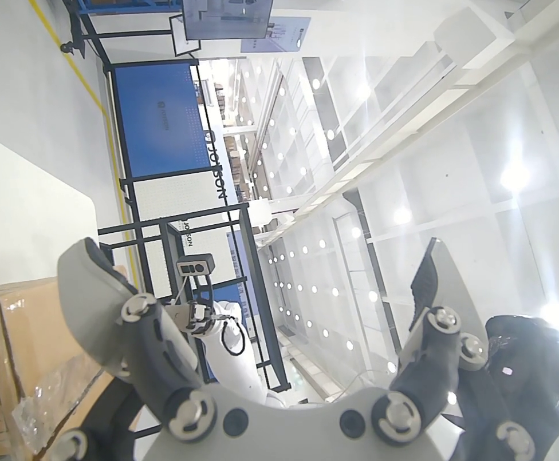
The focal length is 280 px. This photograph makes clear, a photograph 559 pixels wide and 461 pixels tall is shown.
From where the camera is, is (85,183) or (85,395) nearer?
(85,395)

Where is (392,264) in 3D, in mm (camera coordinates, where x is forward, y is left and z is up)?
(5763, -2422, -735)

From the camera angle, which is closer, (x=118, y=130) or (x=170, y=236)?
(x=170, y=236)

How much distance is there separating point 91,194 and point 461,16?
523.9 centimetres

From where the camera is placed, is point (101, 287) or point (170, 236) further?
point (170, 236)

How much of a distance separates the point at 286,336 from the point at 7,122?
6.503 metres

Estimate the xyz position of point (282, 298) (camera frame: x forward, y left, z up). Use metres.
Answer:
(6.971, -0.082, -1.733)

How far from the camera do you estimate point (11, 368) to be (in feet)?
0.626

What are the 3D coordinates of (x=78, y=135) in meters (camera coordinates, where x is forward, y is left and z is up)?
(2.243, 1.634, 0.768)

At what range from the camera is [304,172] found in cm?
669.8

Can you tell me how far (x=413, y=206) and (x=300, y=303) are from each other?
361.2 centimetres

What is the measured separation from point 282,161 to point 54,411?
678.5 cm

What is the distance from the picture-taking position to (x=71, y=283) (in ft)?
0.267

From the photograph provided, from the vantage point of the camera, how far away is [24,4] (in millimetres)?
1633

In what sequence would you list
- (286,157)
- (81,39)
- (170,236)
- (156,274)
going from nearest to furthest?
(170,236) → (81,39) → (156,274) → (286,157)

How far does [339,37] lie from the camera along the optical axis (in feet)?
11.646

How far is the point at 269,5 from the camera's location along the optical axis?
241.5 centimetres

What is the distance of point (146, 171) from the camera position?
10.534 ft

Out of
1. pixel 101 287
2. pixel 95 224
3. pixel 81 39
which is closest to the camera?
pixel 101 287

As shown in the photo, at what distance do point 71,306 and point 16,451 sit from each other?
8.15 inches

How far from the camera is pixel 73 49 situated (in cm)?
235.6

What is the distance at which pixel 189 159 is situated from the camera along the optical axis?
333.0 centimetres

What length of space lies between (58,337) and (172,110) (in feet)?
11.855
